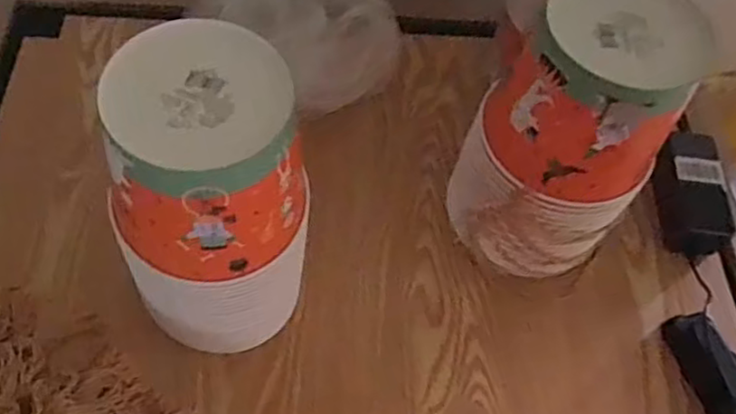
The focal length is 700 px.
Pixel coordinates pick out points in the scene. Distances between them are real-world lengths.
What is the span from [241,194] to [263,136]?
0.045 metres

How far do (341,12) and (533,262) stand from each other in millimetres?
356

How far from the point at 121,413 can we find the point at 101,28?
1.585 ft

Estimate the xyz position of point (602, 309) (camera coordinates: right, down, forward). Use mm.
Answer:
(238, 105, 735)

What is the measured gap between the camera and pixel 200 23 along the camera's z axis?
18.94 inches

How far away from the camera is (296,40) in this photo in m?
0.786

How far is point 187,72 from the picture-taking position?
0.471m

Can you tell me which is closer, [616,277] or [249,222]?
[249,222]

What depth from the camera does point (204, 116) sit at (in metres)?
0.459

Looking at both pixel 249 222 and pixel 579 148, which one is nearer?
pixel 249 222

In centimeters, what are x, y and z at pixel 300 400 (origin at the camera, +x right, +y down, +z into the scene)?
(-6.3, 17.7, 63.6)

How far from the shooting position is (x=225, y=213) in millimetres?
464

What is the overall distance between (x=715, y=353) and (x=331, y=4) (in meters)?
0.541

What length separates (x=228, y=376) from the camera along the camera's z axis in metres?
0.637

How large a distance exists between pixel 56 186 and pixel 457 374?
456 mm

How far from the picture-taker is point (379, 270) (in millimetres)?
722

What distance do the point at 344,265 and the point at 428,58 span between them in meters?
0.314

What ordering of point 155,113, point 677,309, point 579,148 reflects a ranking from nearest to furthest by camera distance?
point 155,113 < point 579,148 < point 677,309

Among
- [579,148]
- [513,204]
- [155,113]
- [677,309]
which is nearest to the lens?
[155,113]

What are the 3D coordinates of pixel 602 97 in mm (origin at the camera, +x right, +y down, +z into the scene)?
(172, -81, 530)

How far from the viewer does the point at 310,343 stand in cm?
66.5

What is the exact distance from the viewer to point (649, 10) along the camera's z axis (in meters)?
0.566

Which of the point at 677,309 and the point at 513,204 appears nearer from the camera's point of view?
the point at 513,204
